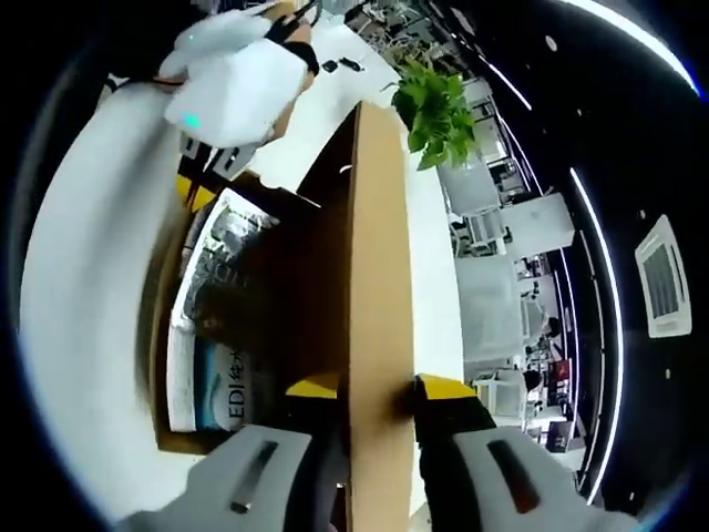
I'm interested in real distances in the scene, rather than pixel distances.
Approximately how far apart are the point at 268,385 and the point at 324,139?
50.1 centimetres

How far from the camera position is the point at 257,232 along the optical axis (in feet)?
0.811

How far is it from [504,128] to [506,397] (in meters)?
5.817

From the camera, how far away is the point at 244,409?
0.609 feet

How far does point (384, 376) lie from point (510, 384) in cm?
253.7

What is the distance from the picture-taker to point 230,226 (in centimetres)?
22.1

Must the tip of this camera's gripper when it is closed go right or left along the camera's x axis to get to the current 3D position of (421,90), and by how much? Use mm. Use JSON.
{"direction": "right", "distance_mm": 118}

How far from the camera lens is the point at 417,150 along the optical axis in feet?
1.841

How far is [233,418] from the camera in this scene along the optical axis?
0.172m

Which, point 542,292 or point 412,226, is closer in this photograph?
point 412,226

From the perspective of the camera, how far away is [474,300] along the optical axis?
0.935 metres

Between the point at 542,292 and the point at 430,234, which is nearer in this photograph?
the point at 430,234

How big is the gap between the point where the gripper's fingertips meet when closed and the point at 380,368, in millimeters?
34

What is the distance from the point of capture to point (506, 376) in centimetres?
201.2

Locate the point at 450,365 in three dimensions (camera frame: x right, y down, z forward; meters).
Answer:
(0.277, 0.328, 0.733)

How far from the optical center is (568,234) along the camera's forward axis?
3539 millimetres

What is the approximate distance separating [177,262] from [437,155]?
0.639 meters

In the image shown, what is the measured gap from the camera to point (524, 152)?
422.2 centimetres

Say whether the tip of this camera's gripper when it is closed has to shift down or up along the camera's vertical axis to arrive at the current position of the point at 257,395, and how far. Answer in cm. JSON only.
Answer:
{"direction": "down", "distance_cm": 7.8}

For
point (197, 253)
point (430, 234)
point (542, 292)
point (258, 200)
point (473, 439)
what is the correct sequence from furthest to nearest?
point (542, 292) > point (430, 234) > point (258, 200) > point (197, 253) > point (473, 439)

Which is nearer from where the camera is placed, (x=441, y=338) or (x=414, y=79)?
(x=414, y=79)

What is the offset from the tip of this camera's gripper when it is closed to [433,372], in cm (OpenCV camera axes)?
(17.7, 24.9, 50.4)

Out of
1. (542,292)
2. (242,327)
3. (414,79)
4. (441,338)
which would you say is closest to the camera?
(242,327)

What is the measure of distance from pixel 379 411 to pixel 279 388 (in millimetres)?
189

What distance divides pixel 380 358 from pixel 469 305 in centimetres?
94.9

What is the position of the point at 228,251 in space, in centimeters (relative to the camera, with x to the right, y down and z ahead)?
(-15.0, -2.1, 21.5)

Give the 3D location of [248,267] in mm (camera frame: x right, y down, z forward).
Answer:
(-133, -3, 232)
